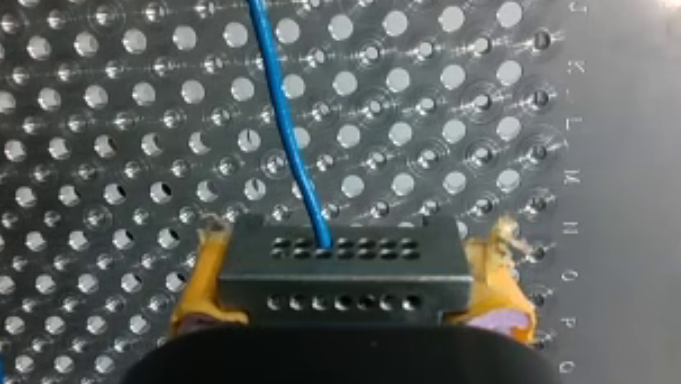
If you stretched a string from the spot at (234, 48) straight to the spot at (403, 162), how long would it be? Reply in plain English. The spot at (234, 48) and the spot at (403, 162) sit about 7.8cm from each other.
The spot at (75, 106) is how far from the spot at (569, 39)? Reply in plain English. A straight line from the spot at (569, 39) to the spot at (75, 106) would be 19.2cm long.
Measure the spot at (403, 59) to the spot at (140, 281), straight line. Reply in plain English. Going straight from the spot at (403, 59) to the spot at (140, 281) covers 14.7cm.
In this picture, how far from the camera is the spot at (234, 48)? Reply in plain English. Measured from the camera, the spot at (234, 48) is 25.9cm away.
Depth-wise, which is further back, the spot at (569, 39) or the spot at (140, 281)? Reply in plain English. When the spot at (569, 39) and the spot at (140, 281) are compared by camera distance, the farther is the spot at (140, 281).
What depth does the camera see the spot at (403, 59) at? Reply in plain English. Along the camera's viewing axis, the spot at (403, 59) is 25.1cm out.
